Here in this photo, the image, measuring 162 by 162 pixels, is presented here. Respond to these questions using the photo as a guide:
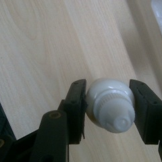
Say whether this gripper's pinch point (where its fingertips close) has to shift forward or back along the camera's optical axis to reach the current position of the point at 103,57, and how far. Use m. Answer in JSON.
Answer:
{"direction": "forward", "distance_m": 0.061}

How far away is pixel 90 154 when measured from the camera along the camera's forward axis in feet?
0.59

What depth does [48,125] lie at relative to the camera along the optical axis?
6.4 centimetres

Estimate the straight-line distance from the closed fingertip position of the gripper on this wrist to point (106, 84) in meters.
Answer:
0.02

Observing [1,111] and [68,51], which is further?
[1,111]

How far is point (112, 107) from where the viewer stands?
73mm

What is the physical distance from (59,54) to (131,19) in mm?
94

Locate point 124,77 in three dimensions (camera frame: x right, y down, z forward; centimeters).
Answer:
(5.3, -0.4, 17.4)

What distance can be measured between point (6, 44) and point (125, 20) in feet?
0.46

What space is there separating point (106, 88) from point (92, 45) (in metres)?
0.10

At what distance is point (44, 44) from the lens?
17.2 centimetres

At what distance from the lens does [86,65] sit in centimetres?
17.3

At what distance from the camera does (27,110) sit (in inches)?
6.98

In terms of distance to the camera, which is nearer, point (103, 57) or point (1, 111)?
point (103, 57)

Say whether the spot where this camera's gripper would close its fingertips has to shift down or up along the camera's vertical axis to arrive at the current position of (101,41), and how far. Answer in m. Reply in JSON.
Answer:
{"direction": "up", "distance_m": 0.053}

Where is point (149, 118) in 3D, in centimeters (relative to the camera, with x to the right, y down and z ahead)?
(3.5, 1.9, 7.1)

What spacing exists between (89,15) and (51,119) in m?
0.14

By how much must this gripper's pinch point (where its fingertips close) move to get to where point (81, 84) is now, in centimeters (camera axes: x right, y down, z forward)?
(-1.8, -0.4, -1.1)

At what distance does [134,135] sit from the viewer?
179 mm

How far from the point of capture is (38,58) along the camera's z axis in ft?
0.57

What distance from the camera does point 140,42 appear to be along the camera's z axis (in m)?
0.17

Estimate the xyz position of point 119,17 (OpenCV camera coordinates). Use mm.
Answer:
(46, -75, 169)

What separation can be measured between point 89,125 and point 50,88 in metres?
0.07

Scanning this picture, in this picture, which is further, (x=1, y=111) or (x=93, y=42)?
(x=1, y=111)

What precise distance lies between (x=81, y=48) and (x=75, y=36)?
1.5cm
